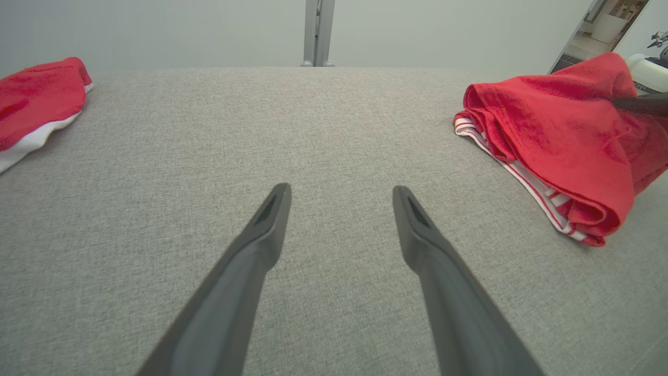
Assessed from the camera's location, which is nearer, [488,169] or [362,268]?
[362,268]

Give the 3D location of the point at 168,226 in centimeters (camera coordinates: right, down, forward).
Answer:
(-10.6, 3.1, 16.2)

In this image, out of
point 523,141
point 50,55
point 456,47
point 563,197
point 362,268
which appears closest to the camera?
point 362,268

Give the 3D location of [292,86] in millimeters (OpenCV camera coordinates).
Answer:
(-51, -116, 322)

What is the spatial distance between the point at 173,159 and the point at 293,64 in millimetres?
632

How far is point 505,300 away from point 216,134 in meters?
0.26

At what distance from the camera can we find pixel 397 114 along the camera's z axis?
0.30m

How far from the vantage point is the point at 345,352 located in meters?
0.13

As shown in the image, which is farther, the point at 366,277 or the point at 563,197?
the point at 563,197

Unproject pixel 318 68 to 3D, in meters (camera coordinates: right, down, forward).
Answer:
(-0.022, -0.173, 0.399)

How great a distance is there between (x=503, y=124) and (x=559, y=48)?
116.6cm

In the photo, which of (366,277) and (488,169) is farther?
(488,169)

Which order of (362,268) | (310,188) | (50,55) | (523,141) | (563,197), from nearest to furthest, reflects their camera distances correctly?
(362,268), (310,188), (563,197), (523,141), (50,55)

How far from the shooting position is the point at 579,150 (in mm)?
255

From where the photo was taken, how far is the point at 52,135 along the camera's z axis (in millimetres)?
204

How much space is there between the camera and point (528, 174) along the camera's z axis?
0.25 metres

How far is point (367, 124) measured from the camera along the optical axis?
0.28 meters

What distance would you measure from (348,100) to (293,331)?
0.827 ft

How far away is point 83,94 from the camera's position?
23.7 centimetres

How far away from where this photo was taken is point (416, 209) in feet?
0.30

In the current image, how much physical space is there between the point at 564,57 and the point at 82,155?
1686mm

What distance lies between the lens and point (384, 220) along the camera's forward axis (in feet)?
0.62

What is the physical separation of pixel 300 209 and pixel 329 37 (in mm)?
694
